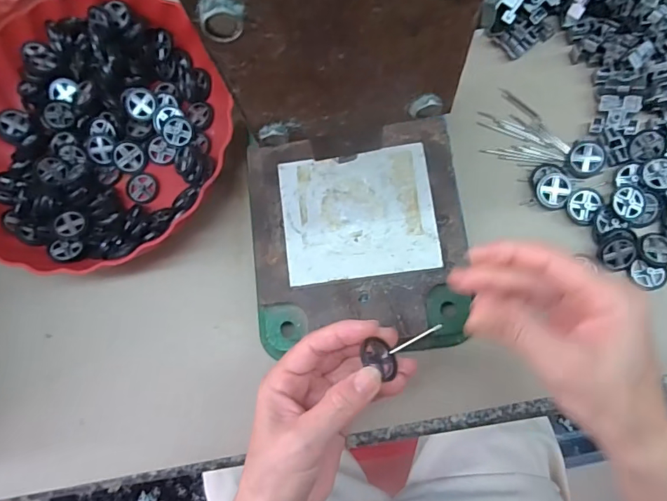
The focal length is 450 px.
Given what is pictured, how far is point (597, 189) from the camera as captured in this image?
1.180 ft

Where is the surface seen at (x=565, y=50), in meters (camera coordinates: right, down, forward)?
(0.197, -0.168, 0.390)

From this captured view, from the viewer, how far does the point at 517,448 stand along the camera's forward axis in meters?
0.487

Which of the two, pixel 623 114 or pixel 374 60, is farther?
pixel 623 114

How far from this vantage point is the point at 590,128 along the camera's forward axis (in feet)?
1.207

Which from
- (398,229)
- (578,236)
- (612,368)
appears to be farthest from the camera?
(578,236)

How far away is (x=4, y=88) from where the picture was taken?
41.2 centimetres

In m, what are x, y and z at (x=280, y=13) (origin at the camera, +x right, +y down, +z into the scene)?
(-0.013, -0.059, 0.116)

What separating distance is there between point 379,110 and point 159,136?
29.5 centimetres

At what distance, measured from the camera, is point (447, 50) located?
140 millimetres

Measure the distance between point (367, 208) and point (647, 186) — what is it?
218mm

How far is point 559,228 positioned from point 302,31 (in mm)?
298

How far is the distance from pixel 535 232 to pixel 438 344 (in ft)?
0.391

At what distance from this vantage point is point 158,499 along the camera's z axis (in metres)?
0.947

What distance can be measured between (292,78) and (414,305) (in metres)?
0.205

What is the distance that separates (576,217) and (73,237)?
0.403 metres

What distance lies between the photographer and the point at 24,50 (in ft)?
1.338

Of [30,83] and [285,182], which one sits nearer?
[285,182]

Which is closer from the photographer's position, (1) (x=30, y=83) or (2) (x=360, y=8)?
(2) (x=360, y=8)

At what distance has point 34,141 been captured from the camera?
1.339 ft

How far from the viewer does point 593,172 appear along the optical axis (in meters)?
0.355

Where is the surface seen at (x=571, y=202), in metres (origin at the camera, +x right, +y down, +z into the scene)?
(0.184, -0.036, 0.348)

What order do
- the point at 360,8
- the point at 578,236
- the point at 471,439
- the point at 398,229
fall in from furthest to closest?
the point at 471,439, the point at 578,236, the point at 398,229, the point at 360,8
